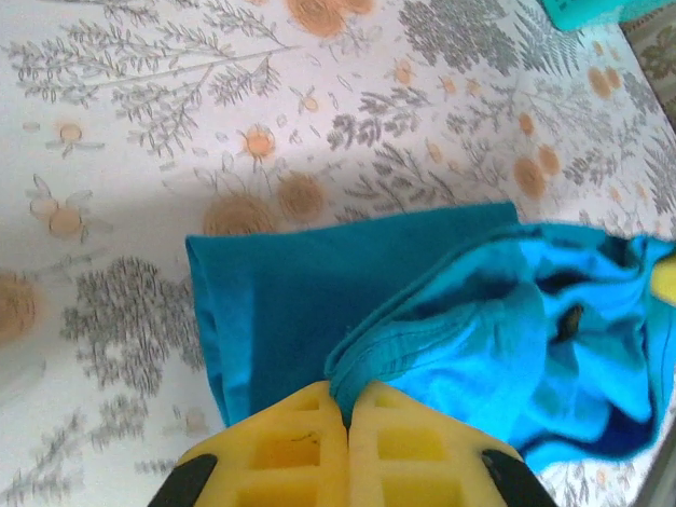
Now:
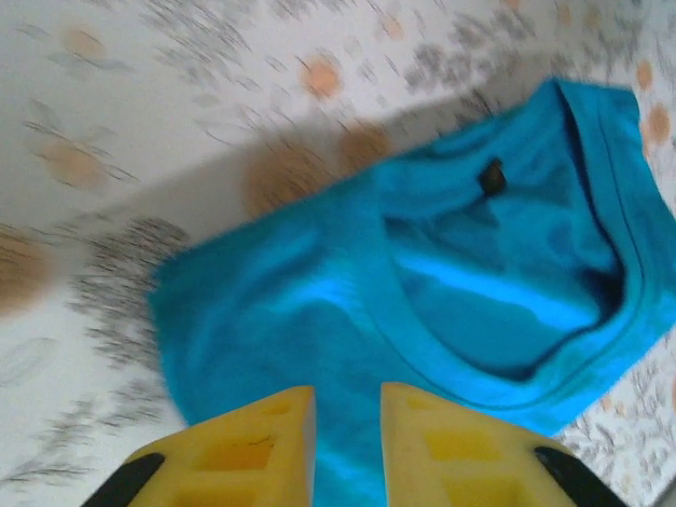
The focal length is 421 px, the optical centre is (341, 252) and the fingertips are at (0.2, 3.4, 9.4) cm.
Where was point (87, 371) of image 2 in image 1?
[75, 390]
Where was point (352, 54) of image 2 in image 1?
[281, 126]
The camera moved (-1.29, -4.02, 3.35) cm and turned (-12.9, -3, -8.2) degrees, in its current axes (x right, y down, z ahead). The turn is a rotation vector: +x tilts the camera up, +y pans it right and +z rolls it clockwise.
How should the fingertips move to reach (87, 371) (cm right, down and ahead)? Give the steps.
In image 1: (75, 390)
Lens distortion: small
Corrected for the turn = (75, 390) rotated by (12.9, 3, 8.2) degrees = (104, 254)
Disparity in y = 254 − 371 = -117 px
Pixels from centre = 254 − 252 = 2 px
Depth = (focal length × move down − pixels from centre × move ahead) ÷ disparity = (421 × (-4.02) − 2 × 3.35) ÷ (-117) = (-1692.42 − 6.7) ÷ (-117) = -1699.12 ÷ (-117) = 14.5 cm
Right of the camera = (x − centre x) × depth ÷ focal length = (87 − 341) × 14.5 ÷ 421 = -8.7 cm
Down from the camera = (y − centre y) × depth ÷ focal length = (371 − 252) × 14.5 ÷ 421 = 4.1 cm
Offset = (right, down, depth) − fingertips = (-8.7, 4.1, 14.5) − (0.2, 3.4, 9.4) = (-8.9, 0.7, 5.1) cm
Between the fingers? no
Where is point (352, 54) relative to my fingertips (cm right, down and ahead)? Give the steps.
In image 1: (281, 126)
Lens distortion: small
Corrected for the turn = (281, 126) rotated by (12.9, 3, 8.2) degrees = (326, 8)
Disparity in y = 8 − 54 = -46 px
Pixels from centre = 8 − 252 = -244 px
Depth = (focal length × move down − pixels from centre × move ahead) ÷ disparity = (421 × (-4.02) − (-244) × 3.35) ÷ (-46) = (-1692.42 − (-817.4)) ÷ (-46) = -875.02 ÷ (-46) = 19.0 cm
Right of the camera = (x − centre x) × depth ÷ focal length = (352 − 341) × 19.0 ÷ 421 = 0.5 cm
Down from the camera = (y − centre y) × depth ÷ focal length = (54 − 252) × 19.0 ÷ 421 = -8.9 cm
Offset = (right, down, depth) − fingertips = (0.5, -8.9, 19.0) − (0.2, 3.4, 9.4) = (0.3, -12.3, 9.6) cm
Between the fingers? no
